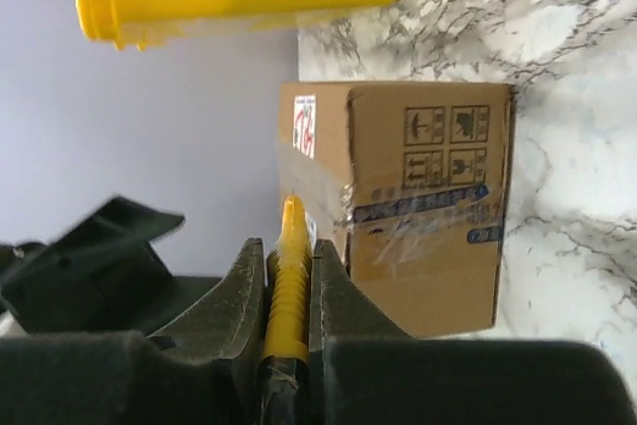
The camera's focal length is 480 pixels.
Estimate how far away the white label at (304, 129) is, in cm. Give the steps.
Physical span ~ 4.2 cm
Endpoints: (304, 95), (304, 154)
Span in the image = 154 - 95 = 59 px
Depth = focal length * physical span / span in the image = 480 * 4.2 / 59 = 34.2 cm
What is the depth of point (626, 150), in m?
0.19
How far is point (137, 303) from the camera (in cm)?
36.3
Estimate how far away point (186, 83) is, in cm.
86.9
